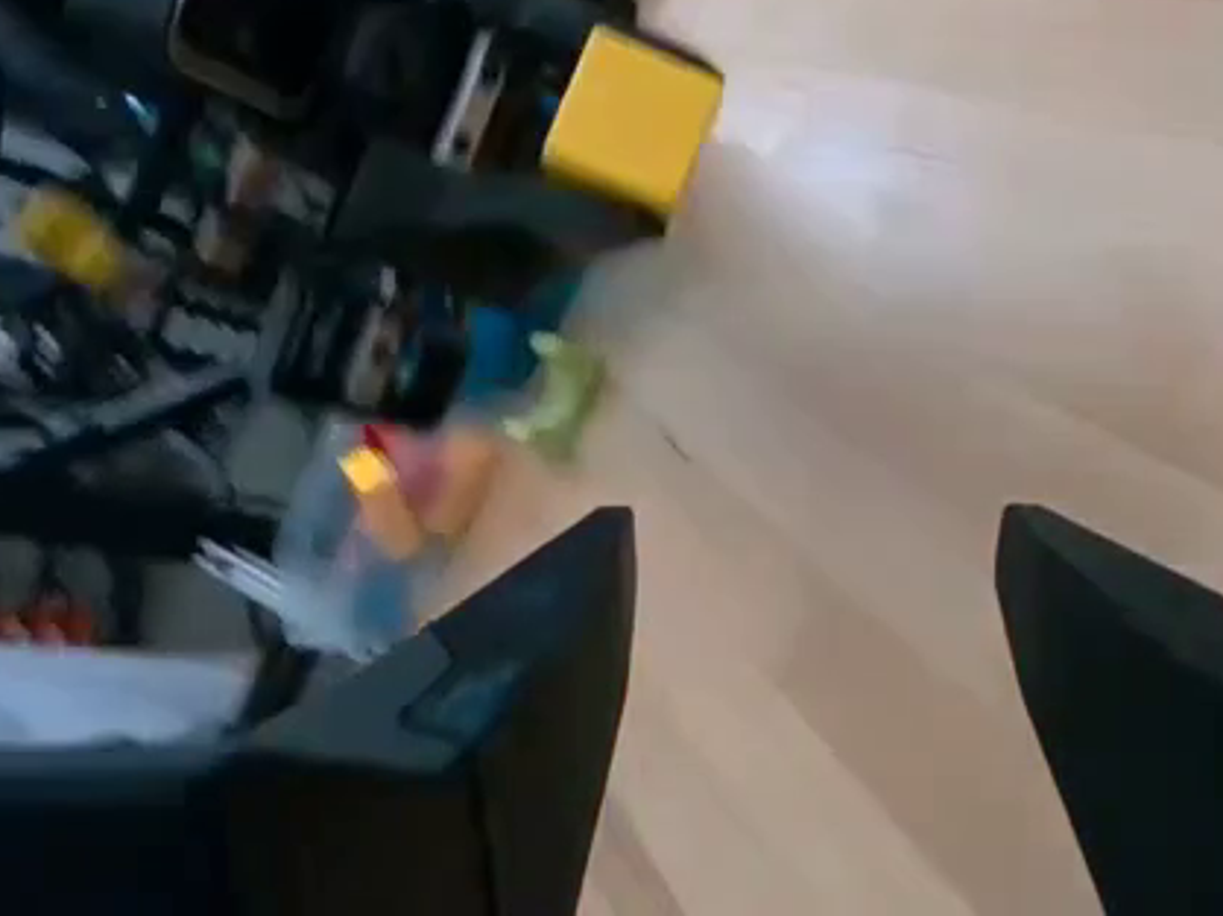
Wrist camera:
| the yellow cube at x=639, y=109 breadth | 3.0 cm |
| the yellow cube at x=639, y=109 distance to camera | 20.0 cm |
